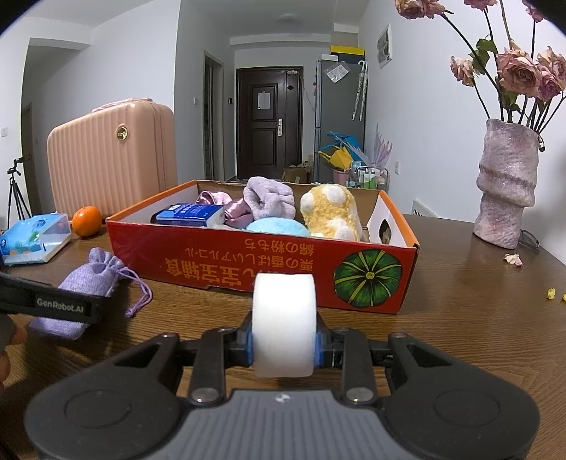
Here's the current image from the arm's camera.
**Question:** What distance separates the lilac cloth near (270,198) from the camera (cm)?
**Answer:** About 35.1 cm.

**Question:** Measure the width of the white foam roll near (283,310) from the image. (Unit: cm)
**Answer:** I'd say 2.7 cm.

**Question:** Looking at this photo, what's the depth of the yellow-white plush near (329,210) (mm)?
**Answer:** The camera is 263 mm from the yellow-white plush near (329,210).

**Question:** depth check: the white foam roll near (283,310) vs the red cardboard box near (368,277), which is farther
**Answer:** That would be the red cardboard box.

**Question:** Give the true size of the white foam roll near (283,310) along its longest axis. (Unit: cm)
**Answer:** Roughly 4.8 cm at its longest.

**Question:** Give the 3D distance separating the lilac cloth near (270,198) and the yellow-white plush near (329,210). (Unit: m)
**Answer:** About 0.113 m.

